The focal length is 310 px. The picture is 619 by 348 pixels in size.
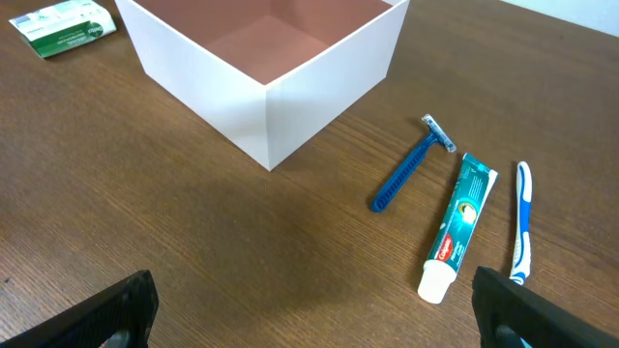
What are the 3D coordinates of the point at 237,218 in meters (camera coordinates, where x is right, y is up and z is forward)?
(-0.055, -0.037, 0.249)

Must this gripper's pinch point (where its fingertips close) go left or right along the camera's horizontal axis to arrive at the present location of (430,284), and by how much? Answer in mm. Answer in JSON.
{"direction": "right", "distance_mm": 86}

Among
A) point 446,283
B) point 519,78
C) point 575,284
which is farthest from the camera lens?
point 519,78

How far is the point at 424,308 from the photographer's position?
0.22m

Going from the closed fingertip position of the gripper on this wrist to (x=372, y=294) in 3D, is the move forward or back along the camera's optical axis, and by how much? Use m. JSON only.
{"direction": "forward", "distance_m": 0.127}

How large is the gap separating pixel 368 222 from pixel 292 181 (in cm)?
7.3

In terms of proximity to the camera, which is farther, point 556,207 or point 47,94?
point 47,94

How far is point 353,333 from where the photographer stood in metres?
0.20

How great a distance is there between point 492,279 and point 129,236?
239mm

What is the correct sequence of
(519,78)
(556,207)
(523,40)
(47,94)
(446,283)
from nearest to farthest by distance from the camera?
(446,283)
(556,207)
(47,94)
(519,78)
(523,40)

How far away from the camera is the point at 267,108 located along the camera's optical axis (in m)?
0.22

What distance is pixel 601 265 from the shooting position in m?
0.24

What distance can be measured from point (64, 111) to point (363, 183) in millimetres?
299

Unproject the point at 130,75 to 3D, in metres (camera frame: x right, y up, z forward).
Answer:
(-0.195, 0.107, 0.344)

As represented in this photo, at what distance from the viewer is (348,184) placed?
275mm

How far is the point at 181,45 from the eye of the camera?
24.2 cm

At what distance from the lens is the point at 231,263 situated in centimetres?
22.9

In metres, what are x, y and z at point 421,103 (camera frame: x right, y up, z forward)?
(0.126, 0.076, 0.345)

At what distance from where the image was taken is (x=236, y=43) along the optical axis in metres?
0.39

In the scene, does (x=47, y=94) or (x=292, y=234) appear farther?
(x=47, y=94)

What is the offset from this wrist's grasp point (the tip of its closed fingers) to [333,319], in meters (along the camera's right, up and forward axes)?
(0.018, -0.064, 0.115)

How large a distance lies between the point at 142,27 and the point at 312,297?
0.878 feet

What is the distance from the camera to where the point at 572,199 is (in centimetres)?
28.0

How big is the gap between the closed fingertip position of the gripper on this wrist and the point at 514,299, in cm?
5.4

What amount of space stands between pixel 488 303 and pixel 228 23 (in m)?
0.40

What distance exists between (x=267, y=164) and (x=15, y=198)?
20.2cm
